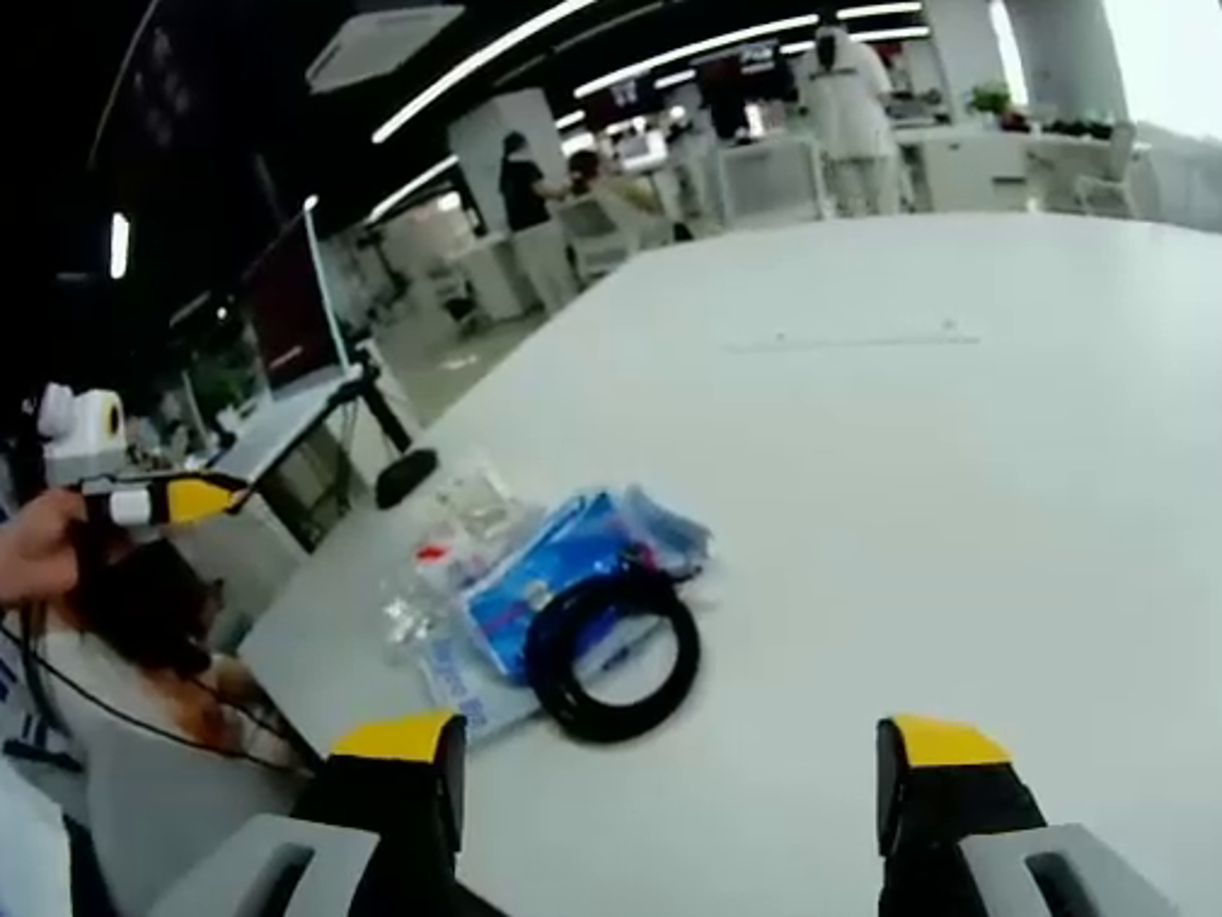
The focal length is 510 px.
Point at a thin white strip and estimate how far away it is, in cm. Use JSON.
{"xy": [448, 163], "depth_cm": 423.1}
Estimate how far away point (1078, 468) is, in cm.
27.9
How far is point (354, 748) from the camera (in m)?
0.080
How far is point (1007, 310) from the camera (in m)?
0.470
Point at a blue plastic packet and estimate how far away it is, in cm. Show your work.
Position in the image: (603, 528)
Opposite edges: (472, 638), (670, 511)
Size in the image = √((670 − 472)² + (638 − 511)²) = 235 px
True size ≈ 15.7 cm
Distance from the camera = focal length × true size ÷ size in the image = 510 × 15.7 ÷ 235 = 34.1 cm
